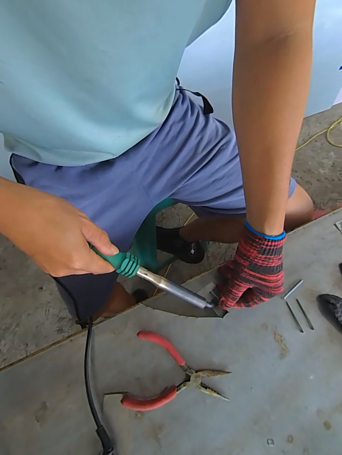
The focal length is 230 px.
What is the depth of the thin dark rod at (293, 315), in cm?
38.2
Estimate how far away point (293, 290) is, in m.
0.39
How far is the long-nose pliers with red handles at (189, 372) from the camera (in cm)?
34.4
